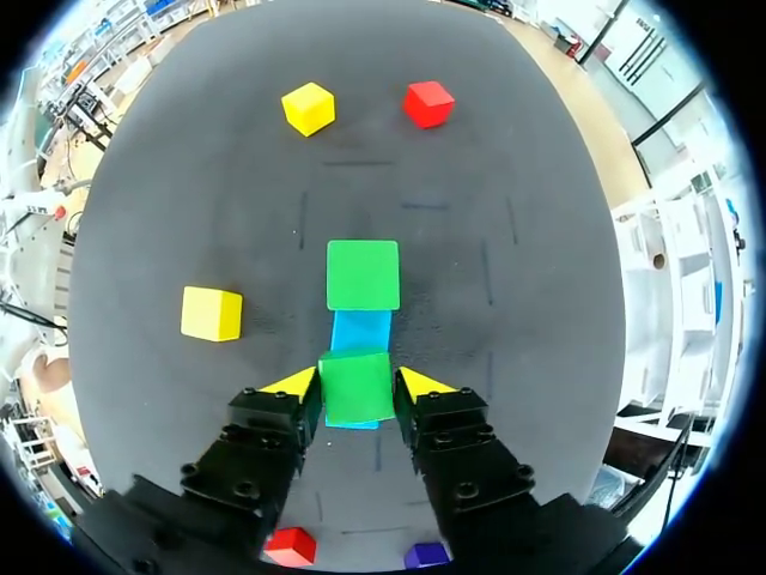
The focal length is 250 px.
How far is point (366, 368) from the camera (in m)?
0.10
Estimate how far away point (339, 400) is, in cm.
9.4
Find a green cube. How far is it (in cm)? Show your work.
Pixel: (363, 266)
Edges: (327, 275), (399, 275)
Apparent span = 399 - 327 = 72 px
True span ≈ 3.0 cm
Depth = focal length * true span / apparent span = 250 * 3.0 / 72 = 10.4 cm
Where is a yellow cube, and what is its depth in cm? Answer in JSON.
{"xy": [309, 104], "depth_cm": 15.3}
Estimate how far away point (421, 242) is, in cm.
16.9
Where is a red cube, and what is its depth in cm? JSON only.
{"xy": [429, 104], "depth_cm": 15.9}
